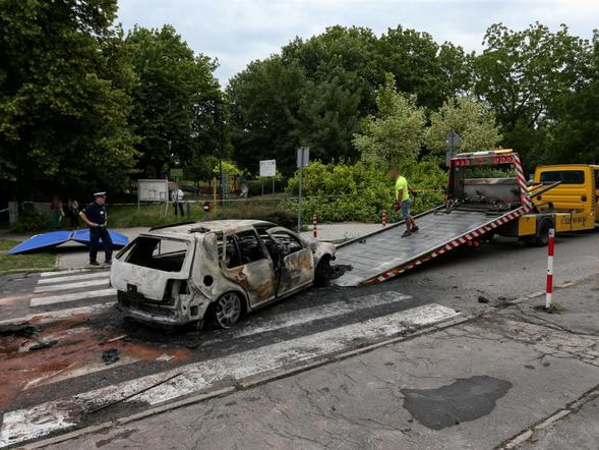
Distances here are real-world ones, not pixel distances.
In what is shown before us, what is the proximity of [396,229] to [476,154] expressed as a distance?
116 inches

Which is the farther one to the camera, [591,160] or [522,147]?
[522,147]

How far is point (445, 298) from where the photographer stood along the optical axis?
24.8 ft

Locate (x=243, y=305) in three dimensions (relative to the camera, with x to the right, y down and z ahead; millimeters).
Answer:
(-794, 1149, 6477)

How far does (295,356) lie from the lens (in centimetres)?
527

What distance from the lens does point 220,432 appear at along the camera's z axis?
373 cm

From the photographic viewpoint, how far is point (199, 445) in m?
3.55

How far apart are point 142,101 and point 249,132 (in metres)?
11.3

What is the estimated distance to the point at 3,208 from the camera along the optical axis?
79.4ft

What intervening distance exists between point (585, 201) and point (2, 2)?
20.7 m

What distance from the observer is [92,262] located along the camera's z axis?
1130cm

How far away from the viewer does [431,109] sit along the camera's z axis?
4326cm

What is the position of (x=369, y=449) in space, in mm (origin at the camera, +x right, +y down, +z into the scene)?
(531, 1694, 3428)

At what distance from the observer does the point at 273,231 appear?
750 cm

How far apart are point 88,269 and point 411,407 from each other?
9267 millimetres

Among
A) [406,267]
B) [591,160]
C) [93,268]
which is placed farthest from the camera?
[591,160]

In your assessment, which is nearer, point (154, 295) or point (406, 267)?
point (154, 295)

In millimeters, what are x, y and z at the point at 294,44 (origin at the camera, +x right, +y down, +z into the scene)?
(-468, -16974, 42761)

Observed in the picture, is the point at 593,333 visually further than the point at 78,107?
No

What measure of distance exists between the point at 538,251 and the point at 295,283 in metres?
7.36

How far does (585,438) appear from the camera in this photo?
352cm

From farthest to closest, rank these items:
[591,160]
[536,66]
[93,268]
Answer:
[536,66] > [591,160] > [93,268]

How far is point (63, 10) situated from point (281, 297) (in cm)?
1729
